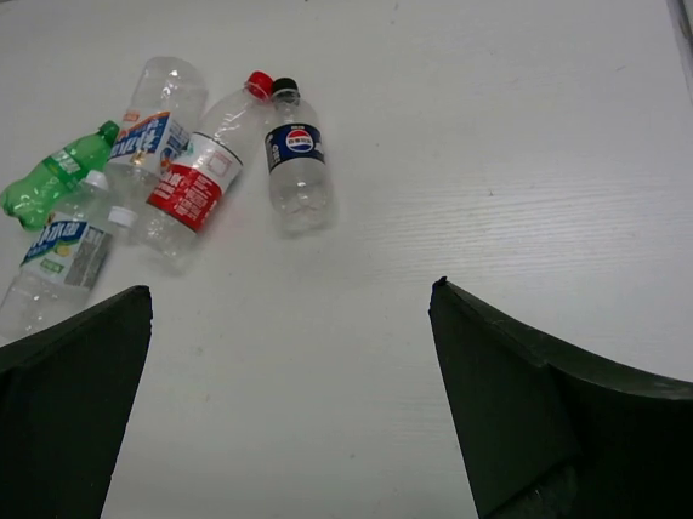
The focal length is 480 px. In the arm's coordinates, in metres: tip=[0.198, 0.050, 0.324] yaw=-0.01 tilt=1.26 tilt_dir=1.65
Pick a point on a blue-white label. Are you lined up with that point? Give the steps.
Blue-white label: pixel (289, 142)
Spot straight below the gripper: (398, 372)
Offset right in the image ≈ -0.079 m
Offset up in the image ≈ 0.206 m
Image right, in the arm's axes = (cos(yaw), sin(yaw)) = (cos(-0.01), sin(-0.01)) = (1.000, -0.010)
Image up, in the arm's axes = (-sin(yaw), cos(yaw)) = (0.010, 1.000)
Move = offset right × image right + offset up × image up = -0.079 × (1.000, -0.010) + 0.206 × (0.010, 1.000) = (-0.077, 0.207) m
Target = tip + move = (0.198, 0.050) + (-0.077, 0.207) = (0.121, 0.257) m
Length of the move = √((-0.077)² + 0.207²) = 0.221 m
Lined up (within 0.02 m)? 0.221 ≥ 0.02, so no
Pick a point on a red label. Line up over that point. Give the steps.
Red label: pixel (187, 194)
Spot straight below the gripper: (398, 372)
Offset right in the image ≈ -0.184 m
Offset up in the image ≈ 0.167 m
Image right, in the arm's axes = (cos(yaw), sin(yaw)) = (cos(-0.01), sin(-0.01)) = (1.000, -0.010)
Image up, in the arm's axes = (-sin(yaw), cos(yaw)) = (0.010, 1.000)
Move = offset right × image right + offset up × image up = -0.184 × (1.000, -0.010) + 0.167 × (0.010, 1.000) = (-0.182, 0.169) m
Target = tip + move = (0.198, 0.050) + (-0.182, 0.169) = (0.016, 0.219) m
Length of the move = √((-0.182)² + 0.169²) = 0.248 m
Lined up to begin with (within 0.02 m)? 0.248 ≥ 0.02, so no
